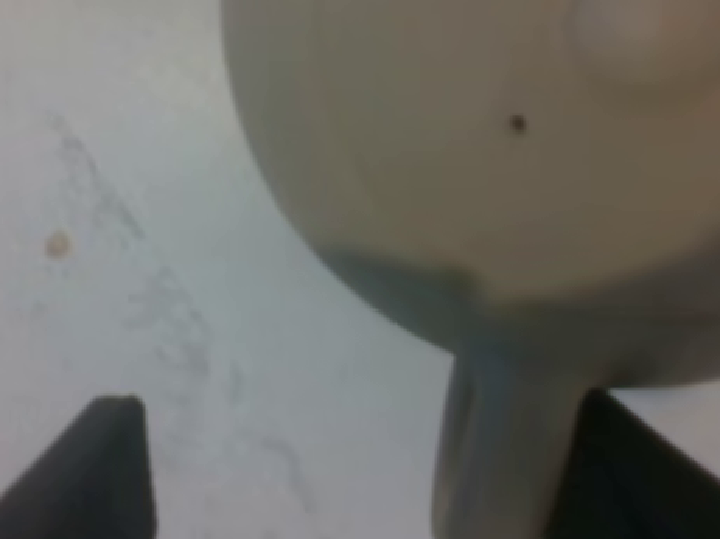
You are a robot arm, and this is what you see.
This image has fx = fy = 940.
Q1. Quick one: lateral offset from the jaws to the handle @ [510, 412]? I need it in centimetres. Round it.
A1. 2 centimeters to the right

